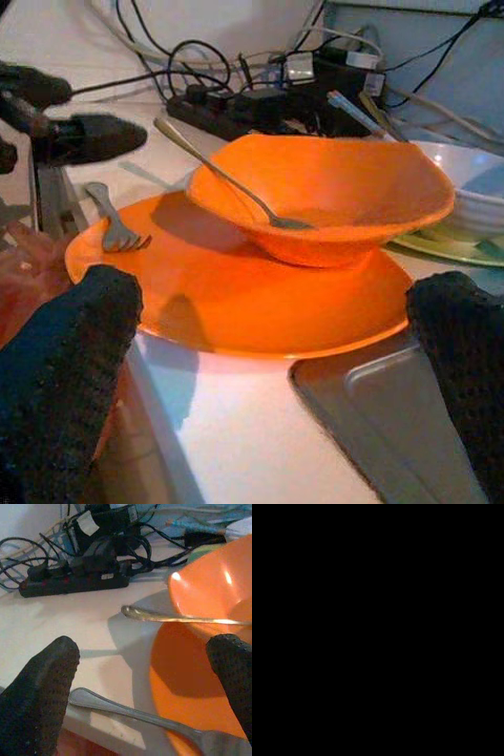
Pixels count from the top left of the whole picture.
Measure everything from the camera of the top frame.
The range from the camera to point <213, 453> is 184 millimetres.
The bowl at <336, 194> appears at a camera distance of 357 millimetres.
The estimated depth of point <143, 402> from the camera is 232 millimetres.
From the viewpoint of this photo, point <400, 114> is 691 millimetres away.
